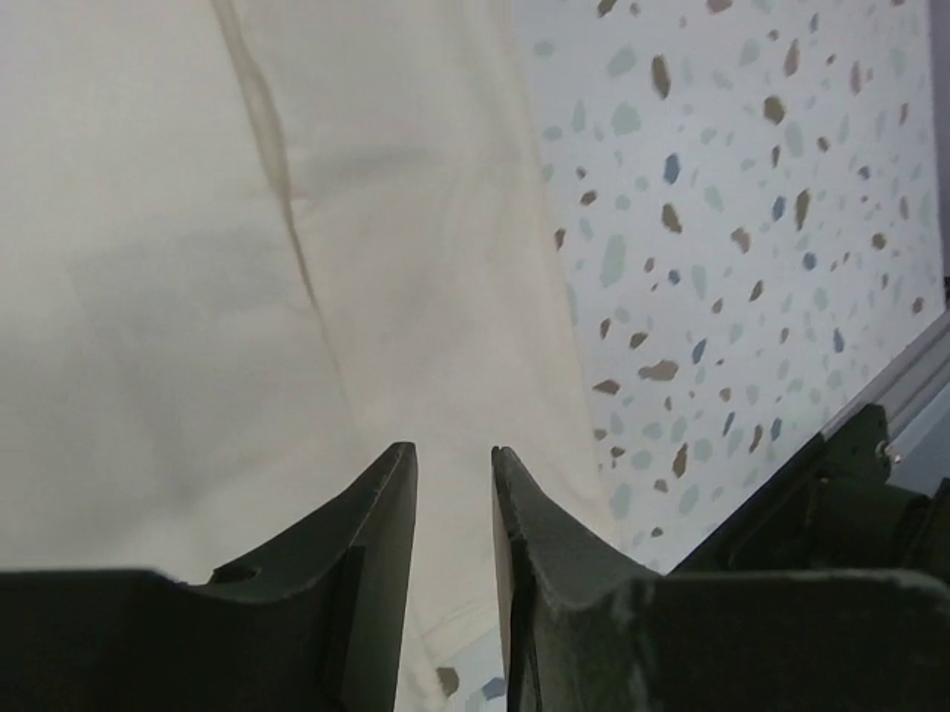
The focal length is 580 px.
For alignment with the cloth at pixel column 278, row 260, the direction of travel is left.
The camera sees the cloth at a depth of 20.6cm.
